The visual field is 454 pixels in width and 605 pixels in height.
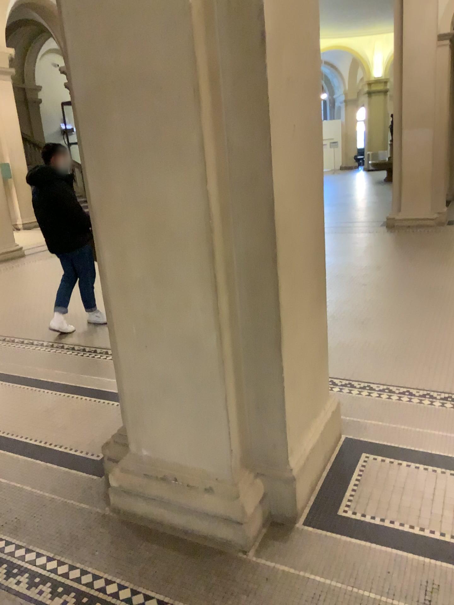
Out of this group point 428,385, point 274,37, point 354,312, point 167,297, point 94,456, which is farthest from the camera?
point 354,312

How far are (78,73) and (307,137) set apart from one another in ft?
3.17

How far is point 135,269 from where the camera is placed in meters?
2.01

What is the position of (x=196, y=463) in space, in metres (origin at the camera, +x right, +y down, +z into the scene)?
(-0.13, 0.72, 2.16)

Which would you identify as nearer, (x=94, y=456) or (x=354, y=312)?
(x=94, y=456)

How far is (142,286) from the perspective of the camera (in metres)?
2.02

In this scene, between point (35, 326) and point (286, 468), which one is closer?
point (286, 468)

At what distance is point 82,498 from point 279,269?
4.86 ft

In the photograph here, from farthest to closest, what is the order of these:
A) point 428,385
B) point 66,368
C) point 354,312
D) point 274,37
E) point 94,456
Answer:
point 354,312, point 66,368, point 428,385, point 94,456, point 274,37

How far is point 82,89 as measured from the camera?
1887mm

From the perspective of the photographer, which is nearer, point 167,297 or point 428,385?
point 167,297

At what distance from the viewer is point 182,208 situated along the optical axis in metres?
1.84

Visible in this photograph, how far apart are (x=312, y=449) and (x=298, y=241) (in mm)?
1005

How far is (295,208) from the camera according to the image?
2.08m

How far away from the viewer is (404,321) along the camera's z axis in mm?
4383

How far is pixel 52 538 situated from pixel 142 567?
46 cm

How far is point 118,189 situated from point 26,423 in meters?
1.96

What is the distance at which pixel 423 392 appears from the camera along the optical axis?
3125 millimetres

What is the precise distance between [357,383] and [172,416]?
160 centimetres

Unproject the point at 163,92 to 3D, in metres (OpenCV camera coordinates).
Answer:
(-0.22, -0.71, 1.73)

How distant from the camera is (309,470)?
7.69ft

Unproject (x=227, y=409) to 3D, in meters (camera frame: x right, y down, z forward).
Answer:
(0.00, 0.46, 2.03)

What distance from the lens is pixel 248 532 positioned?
2041 mm
